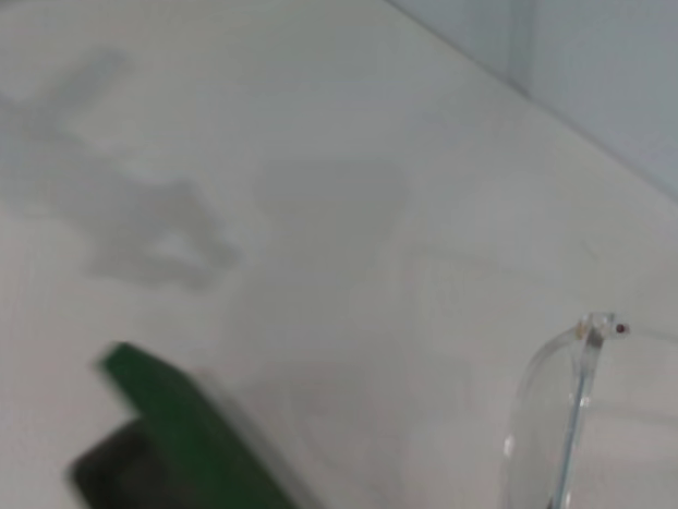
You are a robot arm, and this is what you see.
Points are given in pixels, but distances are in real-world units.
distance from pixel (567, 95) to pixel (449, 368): 20cm
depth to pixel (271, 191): 44cm
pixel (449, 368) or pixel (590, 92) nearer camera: Pixel (449, 368)
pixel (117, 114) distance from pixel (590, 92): 33cm
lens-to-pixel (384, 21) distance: 53cm
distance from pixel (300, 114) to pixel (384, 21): 12cm
